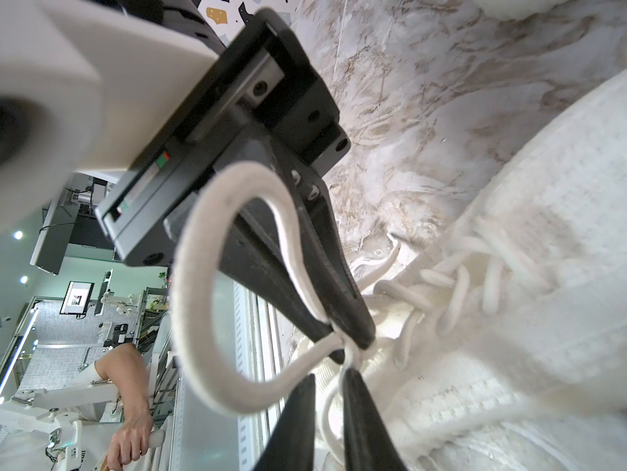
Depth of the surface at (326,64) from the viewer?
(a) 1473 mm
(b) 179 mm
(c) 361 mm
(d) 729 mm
(c) 361 mm
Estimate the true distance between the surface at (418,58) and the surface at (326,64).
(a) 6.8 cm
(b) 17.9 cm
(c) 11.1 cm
(b) 17.9 cm
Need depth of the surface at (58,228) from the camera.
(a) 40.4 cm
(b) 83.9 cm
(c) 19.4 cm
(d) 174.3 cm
(b) 83.9 cm
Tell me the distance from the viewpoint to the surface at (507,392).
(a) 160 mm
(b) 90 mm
(b) 90 mm
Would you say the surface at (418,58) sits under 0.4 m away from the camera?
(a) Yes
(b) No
(a) Yes
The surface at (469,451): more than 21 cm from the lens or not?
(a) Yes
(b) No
(b) No
